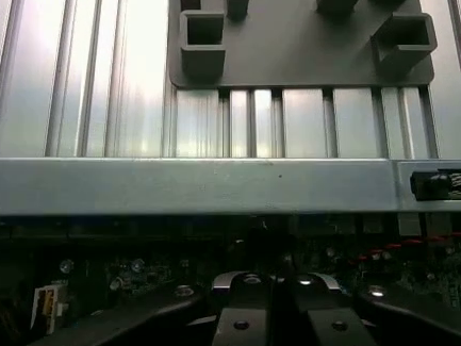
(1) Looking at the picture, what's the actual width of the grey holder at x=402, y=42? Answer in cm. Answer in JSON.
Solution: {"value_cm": 5.3}
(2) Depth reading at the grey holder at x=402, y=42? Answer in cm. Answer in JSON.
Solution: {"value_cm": 32.4}
